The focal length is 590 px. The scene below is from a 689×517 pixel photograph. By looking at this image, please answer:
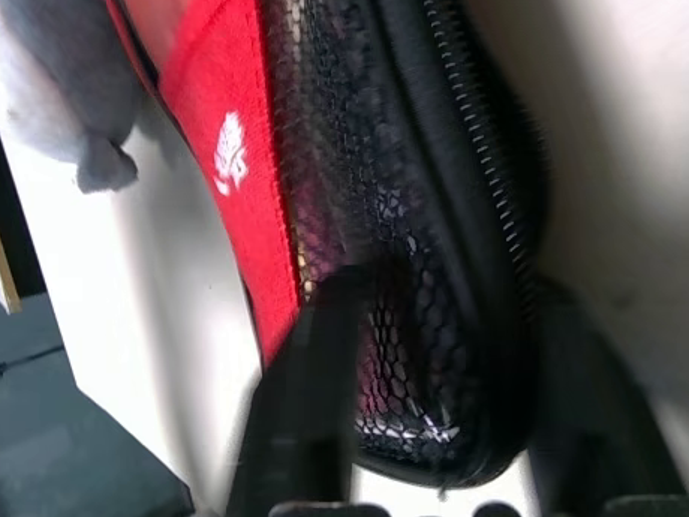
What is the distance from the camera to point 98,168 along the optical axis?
0.251m

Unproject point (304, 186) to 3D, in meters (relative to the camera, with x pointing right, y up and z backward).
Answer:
(-0.008, 0.016, -0.128)

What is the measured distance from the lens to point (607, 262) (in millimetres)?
101

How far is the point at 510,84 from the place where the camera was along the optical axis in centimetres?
10.5

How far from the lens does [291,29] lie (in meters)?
0.117

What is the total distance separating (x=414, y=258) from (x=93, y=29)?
0.198 meters

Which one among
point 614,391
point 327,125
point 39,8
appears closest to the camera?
point 614,391

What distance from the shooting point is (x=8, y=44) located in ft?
0.734

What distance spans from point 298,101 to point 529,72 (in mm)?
47

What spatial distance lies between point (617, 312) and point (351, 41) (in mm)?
67

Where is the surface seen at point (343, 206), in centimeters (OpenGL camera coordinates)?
(0.0, 1.0, -11.8)

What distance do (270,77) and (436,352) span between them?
7.0cm

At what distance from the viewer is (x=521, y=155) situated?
10.5 centimetres

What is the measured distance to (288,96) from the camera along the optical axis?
125 mm

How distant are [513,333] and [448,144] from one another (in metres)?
0.032

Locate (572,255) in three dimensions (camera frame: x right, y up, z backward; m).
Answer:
(0.042, 0.001, -0.107)

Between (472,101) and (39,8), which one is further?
(39,8)

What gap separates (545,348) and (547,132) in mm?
38

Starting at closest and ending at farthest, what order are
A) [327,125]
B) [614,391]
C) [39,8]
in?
[614,391], [327,125], [39,8]

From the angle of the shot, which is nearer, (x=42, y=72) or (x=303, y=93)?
(x=303, y=93)

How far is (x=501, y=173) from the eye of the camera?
0.093 metres

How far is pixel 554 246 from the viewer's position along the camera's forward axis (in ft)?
0.359

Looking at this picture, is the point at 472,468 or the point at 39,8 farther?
the point at 39,8
